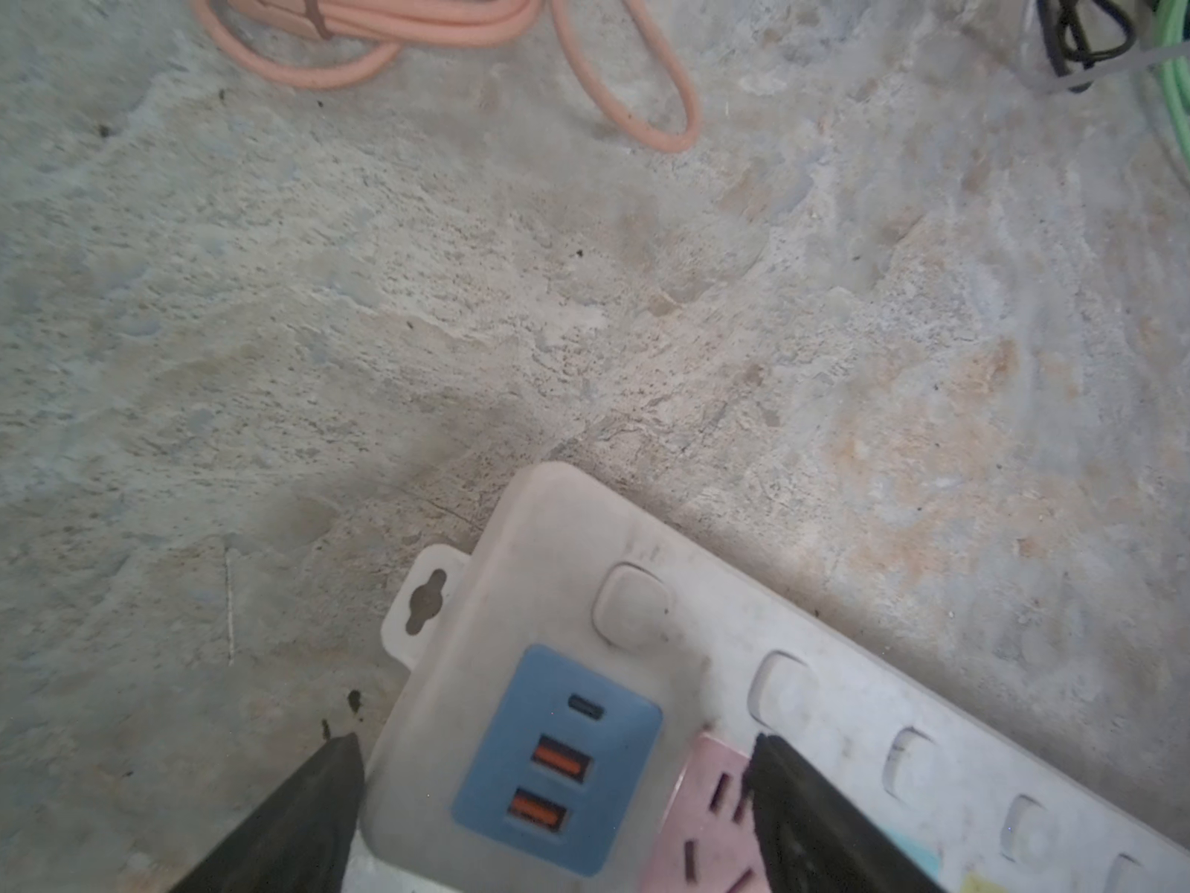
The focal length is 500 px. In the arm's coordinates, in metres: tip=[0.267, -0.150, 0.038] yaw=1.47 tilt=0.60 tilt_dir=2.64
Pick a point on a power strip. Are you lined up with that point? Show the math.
Power strip: pixel (583, 581)
Spot straight below the gripper: (546, 752)
Offset right in the image ≈ 0.008 m
Offset up in the image ≈ 0.031 m
Image right, in the arm's axes = (cos(yaw), sin(yaw)) = (cos(1.47), sin(1.47)) = (0.101, 0.995)
Image up, in the arm's axes = (-sin(yaw), cos(yaw)) = (-0.995, 0.101)
Move = offset right × image right + offset up × image up = 0.008 × (0.101, 0.995) + 0.031 × (-0.995, 0.101) = (-0.030, 0.011) m
New position = tip + move = (0.267, -0.150) + (-0.030, 0.011) = (0.237, -0.139) m
Length of the move = √((-0.030)² + 0.011²) = 0.032 m
Lined up (within 0.02 m)? 0.032 ≥ 0.02, so no
